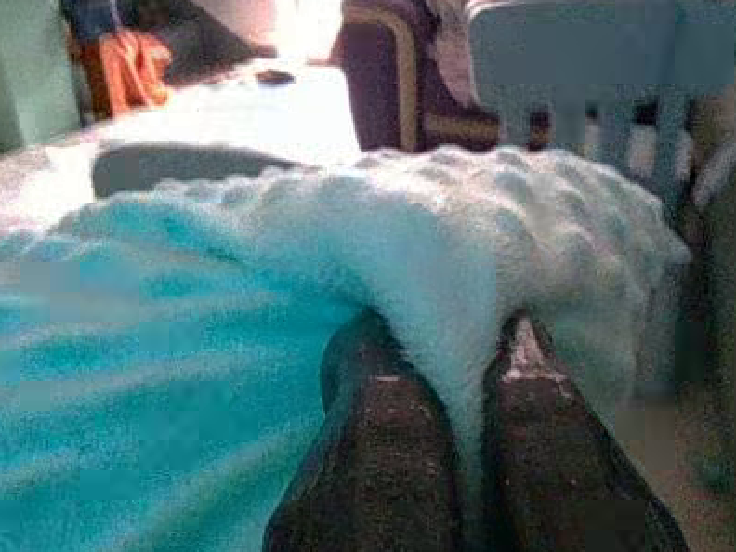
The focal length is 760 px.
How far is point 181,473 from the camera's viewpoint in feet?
0.324

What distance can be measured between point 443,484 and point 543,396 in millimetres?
15

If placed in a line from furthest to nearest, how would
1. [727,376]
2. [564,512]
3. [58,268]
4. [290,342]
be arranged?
[727,376], [58,268], [290,342], [564,512]

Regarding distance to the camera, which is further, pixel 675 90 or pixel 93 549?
pixel 675 90

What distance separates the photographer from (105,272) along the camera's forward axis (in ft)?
0.445

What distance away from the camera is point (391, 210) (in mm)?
102

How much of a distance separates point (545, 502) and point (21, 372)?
82 millimetres

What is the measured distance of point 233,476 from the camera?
0.099m

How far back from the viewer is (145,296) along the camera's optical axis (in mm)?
126

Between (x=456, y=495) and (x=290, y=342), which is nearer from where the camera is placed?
(x=456, y=495)

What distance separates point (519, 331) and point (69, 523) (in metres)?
0.058

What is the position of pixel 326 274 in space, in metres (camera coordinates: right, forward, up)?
(-0.006, 0.109, 0.000)

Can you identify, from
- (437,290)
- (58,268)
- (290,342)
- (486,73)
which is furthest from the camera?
(486,73)

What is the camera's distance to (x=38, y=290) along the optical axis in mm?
138

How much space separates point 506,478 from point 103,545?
2.00 inches

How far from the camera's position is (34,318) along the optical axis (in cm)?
12.7

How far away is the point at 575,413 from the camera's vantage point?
7.1cm

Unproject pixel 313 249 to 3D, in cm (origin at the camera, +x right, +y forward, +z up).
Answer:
(-0.8, 11.2, 0.4)

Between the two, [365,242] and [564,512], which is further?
[365,242]

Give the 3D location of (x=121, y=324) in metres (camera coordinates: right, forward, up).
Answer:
(-0.039, 0.121, -0.008)

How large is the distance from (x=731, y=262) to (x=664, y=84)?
1.235 ft

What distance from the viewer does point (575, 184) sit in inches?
5.88

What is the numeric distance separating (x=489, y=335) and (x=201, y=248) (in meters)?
0.068
